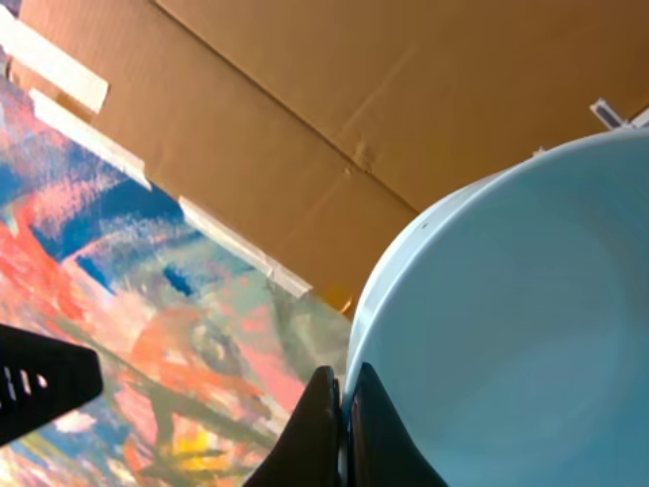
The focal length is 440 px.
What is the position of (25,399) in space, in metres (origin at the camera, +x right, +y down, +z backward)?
(-0.086, 0.045, -0.128)

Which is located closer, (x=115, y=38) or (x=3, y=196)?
(x=115, y=38)

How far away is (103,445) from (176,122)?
0.94 metres

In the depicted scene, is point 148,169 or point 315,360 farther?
point 315,360

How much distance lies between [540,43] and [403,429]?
459mm

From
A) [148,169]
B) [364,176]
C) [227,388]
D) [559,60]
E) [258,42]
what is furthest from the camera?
[227,388]

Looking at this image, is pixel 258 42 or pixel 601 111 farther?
pixel 258 42

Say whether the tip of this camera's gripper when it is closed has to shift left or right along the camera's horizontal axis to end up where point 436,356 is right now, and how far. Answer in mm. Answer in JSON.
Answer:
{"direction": "right", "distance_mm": 30}

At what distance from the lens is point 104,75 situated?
549 mm

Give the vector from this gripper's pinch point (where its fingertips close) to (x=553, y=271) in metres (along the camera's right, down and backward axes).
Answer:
(0.066, -0.026, -0.032)

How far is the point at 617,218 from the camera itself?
12.1 centimetres

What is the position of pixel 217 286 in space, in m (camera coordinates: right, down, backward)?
(-0.175, 0.070, -0.721)

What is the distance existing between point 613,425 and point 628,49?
15.86 inches

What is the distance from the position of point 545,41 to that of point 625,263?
37.0 centimetres

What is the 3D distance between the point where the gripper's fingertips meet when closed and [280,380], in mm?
767

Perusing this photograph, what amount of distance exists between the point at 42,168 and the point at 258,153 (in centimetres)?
35.0

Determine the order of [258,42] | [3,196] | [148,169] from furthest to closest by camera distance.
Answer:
[3,196] > [148,169] > [258,42]

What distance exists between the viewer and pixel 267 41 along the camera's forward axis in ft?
1.58

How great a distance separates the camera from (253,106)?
529 mm

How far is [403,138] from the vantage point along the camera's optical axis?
50.8 centimetres

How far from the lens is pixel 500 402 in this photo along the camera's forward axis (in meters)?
0.14

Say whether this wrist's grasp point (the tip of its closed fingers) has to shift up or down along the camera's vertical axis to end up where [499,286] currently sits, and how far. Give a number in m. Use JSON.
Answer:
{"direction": "up", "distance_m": 0.022}

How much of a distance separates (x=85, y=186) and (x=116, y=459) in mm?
827

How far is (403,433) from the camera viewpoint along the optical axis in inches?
2.69

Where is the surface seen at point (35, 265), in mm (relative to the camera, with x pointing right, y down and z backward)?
(-512, 40, -785)

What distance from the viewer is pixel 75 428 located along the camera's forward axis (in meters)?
1.10

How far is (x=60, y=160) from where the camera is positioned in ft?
2.11
